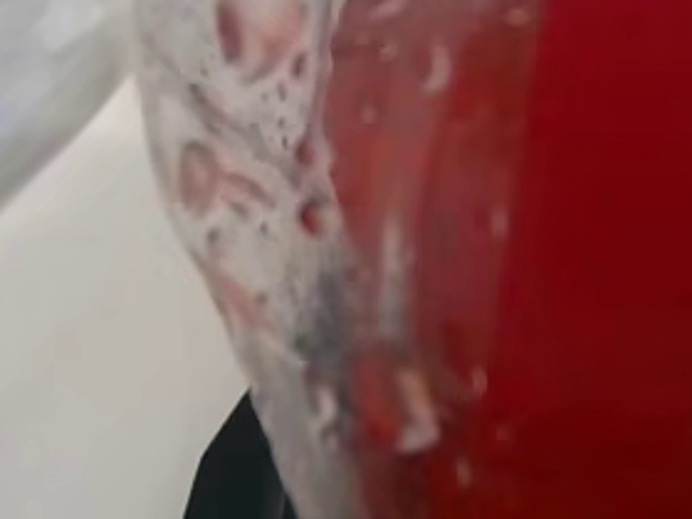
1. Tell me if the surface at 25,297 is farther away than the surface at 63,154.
no
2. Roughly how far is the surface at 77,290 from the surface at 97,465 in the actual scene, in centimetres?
3.9
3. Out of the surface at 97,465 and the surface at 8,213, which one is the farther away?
surface at 8,213
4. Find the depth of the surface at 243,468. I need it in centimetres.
7.9
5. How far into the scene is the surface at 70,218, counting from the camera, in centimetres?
19.8
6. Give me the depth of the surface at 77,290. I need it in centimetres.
18.4
